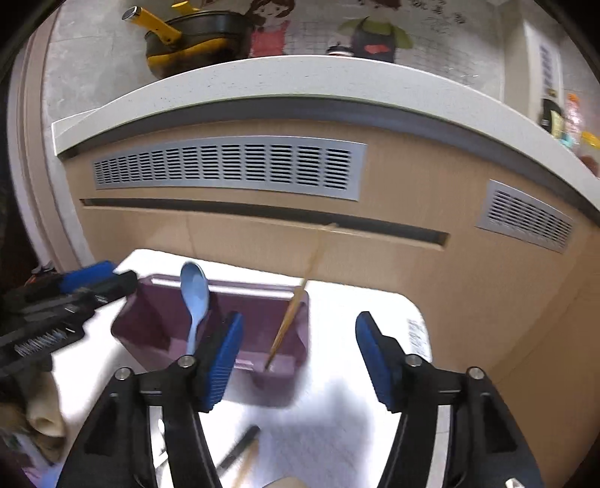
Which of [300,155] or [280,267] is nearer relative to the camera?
[300,155]

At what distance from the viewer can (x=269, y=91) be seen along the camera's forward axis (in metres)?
0.223

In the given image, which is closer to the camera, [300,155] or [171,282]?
[171,282]

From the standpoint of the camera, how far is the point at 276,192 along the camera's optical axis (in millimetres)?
324

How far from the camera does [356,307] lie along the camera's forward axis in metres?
0.343

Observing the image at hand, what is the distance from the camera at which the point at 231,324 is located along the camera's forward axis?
0.109m

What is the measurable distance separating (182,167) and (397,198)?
1.100 ft

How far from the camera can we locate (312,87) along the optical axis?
21.2 cm

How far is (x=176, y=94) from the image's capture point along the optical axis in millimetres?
235

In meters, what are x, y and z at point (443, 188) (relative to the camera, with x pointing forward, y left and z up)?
(0.265, -0.200, 0.091)

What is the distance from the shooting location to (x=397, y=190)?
0.285m

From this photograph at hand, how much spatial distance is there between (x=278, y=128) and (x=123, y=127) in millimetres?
318

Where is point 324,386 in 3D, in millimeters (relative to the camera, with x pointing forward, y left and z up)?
(239, -30, -155)

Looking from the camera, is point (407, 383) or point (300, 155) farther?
point (300, 155)

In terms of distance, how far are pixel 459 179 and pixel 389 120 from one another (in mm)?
127

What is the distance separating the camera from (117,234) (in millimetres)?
460

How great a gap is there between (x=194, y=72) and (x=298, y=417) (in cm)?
44.3

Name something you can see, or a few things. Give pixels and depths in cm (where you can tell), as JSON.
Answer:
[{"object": "light blue spoon", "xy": [194, 300], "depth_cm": 20.9}, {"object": "purple utensil holder", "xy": [157, 323], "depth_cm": 23.5}, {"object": "white table", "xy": [356, 393], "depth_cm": 23.0}, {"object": "wooden chopstick", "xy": [290, 314]}]
